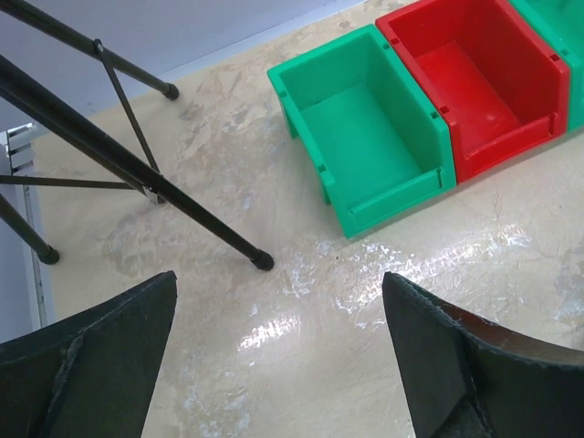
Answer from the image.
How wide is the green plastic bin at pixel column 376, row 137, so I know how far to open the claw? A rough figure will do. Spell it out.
Twelve centimetres.
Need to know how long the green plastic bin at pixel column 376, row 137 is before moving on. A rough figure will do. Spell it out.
Eighteen centimetres.
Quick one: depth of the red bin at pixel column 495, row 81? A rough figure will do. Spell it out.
Thirty-nine centimetres.
